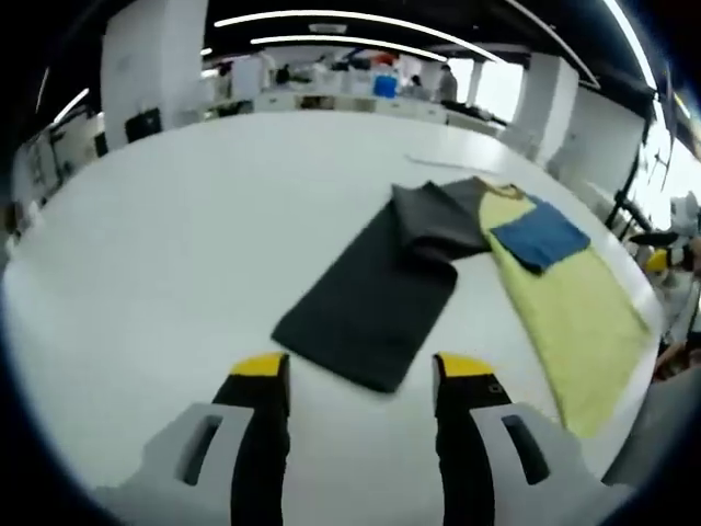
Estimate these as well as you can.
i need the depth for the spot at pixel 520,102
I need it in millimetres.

3015 millimetres

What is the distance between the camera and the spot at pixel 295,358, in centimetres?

13.0 centimetres

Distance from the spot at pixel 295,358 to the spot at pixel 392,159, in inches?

15.2 inches

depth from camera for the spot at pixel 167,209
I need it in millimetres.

229 millimetres

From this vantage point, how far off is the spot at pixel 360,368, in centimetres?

13.0 centimetres

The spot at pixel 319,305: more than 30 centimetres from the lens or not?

no

